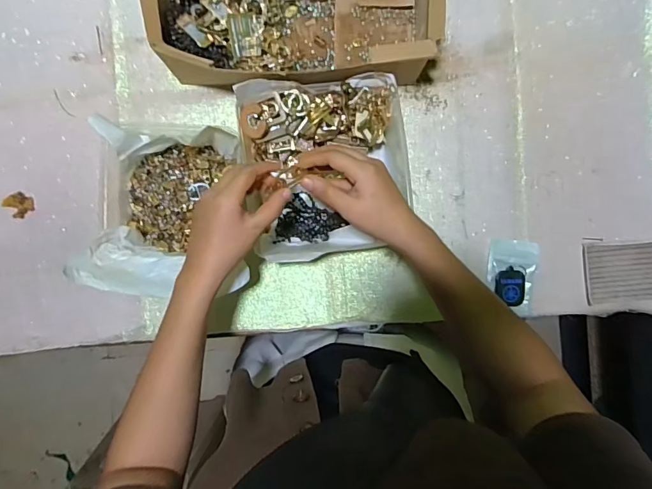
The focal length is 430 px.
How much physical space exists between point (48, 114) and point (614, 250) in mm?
767

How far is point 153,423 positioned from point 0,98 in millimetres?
479

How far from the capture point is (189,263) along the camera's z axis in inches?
16.21

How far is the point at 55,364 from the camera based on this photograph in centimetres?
125.1

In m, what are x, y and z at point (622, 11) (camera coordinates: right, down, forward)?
(0.390, -0.306, 0.562)

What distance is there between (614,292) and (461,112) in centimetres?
31.5

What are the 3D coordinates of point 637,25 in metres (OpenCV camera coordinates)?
(0.407, -0.285, 0.558)

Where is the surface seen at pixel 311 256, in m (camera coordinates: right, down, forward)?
(-0.016, 0.014, 0.494)

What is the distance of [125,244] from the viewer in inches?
20.48

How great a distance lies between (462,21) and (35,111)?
0.574 meters

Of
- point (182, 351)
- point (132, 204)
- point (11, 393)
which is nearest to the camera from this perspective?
point (182, 351)

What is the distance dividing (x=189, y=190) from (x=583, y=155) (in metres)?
0.518

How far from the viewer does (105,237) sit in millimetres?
494

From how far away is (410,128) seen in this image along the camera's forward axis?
569mm

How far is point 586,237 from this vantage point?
1.883 ft

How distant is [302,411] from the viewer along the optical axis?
12.73 inches

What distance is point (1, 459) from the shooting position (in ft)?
4.202

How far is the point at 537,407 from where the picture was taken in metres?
0.370

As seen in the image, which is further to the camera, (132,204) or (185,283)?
(132,204)

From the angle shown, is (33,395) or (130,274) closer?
(130,274)

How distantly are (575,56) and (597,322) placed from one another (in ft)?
2.359

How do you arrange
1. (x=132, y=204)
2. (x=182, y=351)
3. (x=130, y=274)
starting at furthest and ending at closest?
(x=132, y=204) > (x=130, y=274) > (x=182, y=351)

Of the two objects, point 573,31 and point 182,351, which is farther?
point 573,31
